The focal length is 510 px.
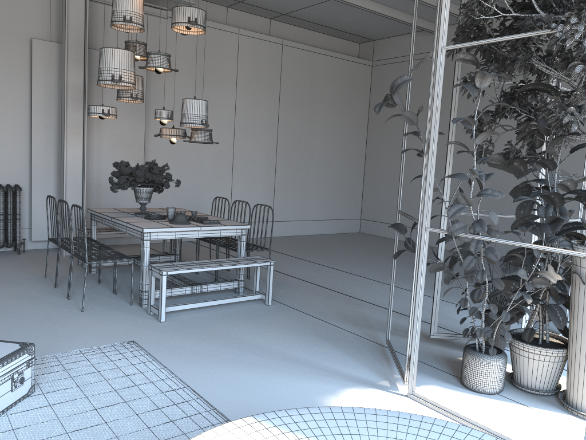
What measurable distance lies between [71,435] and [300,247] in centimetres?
662

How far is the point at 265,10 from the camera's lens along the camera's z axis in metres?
9.55

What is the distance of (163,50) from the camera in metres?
8.39

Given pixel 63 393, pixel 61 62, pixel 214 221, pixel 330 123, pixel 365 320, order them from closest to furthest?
pixel 63 393 → pixel 365 320 → pixel 214 221 → pixel 61 62 → pixel 330 123

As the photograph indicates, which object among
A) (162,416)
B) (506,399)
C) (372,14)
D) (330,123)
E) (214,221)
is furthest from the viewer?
(330,123)

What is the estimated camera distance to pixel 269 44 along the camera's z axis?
31.7ft

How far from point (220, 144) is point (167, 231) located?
4497 mm

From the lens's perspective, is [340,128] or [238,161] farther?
[340,128]

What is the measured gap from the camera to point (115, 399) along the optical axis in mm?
3104

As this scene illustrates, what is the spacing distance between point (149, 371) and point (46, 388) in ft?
2.13

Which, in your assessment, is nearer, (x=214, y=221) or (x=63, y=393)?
(x=63, y=393)

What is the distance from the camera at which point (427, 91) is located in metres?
10.2

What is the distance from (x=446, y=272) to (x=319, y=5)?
273 inches

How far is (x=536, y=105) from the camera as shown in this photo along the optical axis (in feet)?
12.5

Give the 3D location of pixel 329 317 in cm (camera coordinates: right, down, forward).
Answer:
(36, 97, 506)

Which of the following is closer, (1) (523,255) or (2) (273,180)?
(1) (523,255)

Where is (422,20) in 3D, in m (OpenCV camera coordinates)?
(2.41, -3.73, 9.49)

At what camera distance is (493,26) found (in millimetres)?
9093

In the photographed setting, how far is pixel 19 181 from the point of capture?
7306mm

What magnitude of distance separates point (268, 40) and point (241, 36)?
1.96 feet

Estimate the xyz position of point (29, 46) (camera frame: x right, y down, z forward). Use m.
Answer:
(-3.73, -2.45, 7.18)

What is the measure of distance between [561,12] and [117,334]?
3935 millimetres

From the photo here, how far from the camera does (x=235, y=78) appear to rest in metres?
9.28
